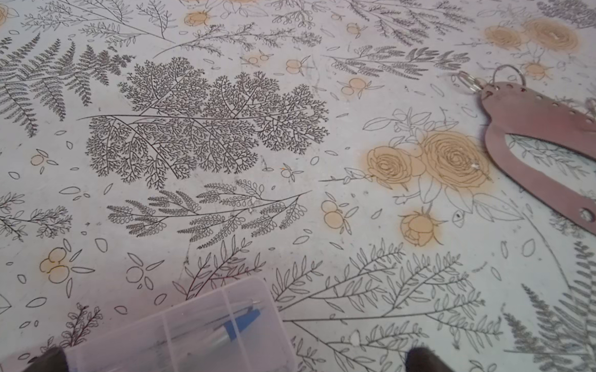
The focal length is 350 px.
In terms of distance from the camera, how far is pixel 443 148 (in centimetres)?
23.3

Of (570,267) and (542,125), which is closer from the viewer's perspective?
(570,267)

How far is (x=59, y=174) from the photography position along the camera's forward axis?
18.0 cm

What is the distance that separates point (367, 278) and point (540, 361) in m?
0.077

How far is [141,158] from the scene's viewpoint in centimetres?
19.4

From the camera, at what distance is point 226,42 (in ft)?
0.854

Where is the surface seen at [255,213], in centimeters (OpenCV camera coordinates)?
(-2.5, 1.4, 18.8)

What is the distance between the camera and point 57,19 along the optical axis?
24.9 cm

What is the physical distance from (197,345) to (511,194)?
19.0 cm

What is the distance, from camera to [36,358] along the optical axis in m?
0.134

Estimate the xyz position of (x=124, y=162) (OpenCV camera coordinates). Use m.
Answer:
(-0.104, -0.013, 0.190)

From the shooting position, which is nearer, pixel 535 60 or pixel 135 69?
pixel 135 69

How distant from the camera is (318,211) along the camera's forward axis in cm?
19.5

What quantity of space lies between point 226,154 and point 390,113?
0.114m

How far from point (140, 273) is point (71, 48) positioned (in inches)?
7.20

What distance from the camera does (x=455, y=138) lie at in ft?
0.788

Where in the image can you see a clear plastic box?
[187,357]

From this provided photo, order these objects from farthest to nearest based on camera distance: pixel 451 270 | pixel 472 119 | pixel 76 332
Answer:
pixel 472 119 > pixel 451 270 > pixel 76 332
